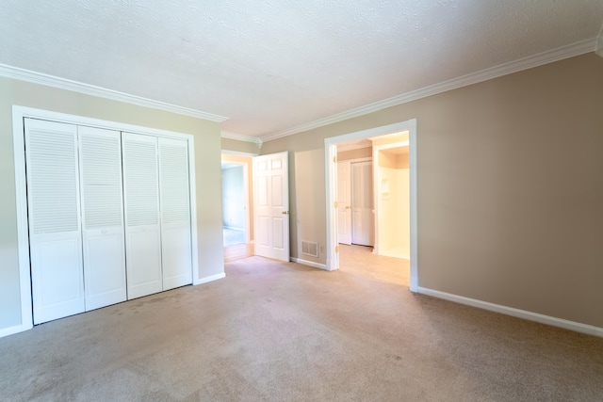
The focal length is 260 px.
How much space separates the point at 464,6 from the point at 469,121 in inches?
57.1

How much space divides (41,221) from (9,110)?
110 centimetres

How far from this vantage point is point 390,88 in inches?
123

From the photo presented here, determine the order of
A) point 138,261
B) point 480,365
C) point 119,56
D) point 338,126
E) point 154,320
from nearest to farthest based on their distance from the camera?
point 480,365 → point 119,56 → point 154,320 → point 138,261 → point 338,126

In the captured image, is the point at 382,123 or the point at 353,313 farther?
the point at 382,123

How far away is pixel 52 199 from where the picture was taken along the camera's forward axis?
2.74 m

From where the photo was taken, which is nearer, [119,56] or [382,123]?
[119,56]

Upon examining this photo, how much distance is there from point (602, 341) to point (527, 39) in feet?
8.52

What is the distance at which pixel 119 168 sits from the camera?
124 inches

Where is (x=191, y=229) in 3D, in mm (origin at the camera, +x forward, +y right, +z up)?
(3801, -1590, -409)

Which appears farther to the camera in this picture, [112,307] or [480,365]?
[112,307]

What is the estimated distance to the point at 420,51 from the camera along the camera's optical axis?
2.31 m

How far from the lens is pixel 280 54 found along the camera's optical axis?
2301 mm

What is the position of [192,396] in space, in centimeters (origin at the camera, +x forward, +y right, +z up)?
(169, -70, -126)

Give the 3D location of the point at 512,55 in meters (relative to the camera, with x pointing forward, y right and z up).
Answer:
(2.42, 1.94, 1.34)

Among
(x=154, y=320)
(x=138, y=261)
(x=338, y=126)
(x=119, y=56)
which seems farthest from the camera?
(x=338, y=126)

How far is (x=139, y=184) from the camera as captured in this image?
3.33 metres

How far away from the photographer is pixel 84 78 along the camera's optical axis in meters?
2.69

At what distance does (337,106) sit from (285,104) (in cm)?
75

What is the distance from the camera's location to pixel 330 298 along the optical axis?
10.6ft

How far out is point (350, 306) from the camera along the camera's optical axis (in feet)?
9.86

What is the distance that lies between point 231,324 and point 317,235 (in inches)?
90.4

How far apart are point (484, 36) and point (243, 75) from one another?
2151 millimetres
